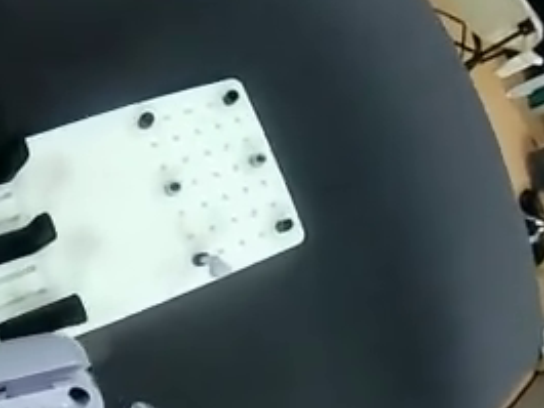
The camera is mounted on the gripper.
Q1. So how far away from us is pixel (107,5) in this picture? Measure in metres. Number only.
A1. 0.352

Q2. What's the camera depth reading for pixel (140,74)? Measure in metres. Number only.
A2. 0.351

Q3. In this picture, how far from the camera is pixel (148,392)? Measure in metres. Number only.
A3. 0.303

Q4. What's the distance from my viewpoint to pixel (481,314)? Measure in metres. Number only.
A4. 0.487

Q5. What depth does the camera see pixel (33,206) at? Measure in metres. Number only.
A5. 0.287

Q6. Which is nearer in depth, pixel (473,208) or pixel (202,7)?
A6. pixel (202,7)

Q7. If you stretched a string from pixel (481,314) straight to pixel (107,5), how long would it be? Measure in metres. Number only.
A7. 0.531

